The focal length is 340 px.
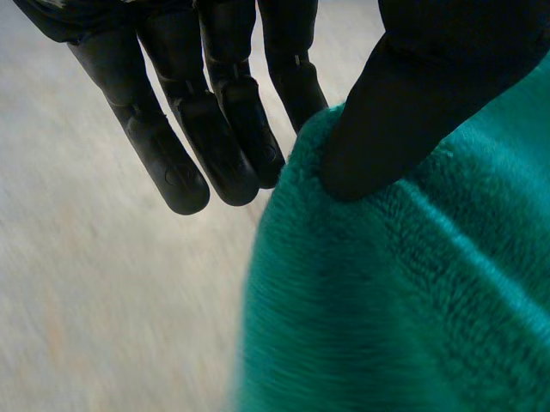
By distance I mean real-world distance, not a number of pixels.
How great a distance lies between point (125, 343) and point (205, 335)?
11.6cm

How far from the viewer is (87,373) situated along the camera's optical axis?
1.541 feet

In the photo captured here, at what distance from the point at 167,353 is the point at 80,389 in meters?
0.122

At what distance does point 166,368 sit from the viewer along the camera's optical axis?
0.471 meters

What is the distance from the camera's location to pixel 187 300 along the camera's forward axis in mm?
526

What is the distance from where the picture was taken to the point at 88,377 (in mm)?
467

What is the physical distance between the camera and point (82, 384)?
0.462m

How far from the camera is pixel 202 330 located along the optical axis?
1.654 ft

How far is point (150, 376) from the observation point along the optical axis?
46.5cm

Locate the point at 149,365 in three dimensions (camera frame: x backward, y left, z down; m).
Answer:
(-0.473, 0.178, 0.221)

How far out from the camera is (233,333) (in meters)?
0.510

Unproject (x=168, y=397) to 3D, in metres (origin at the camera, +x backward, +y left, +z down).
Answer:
(-0.452, 0.144, 0.256)

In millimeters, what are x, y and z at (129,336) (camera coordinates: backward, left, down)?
(-494, 216, 188)

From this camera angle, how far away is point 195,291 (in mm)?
538
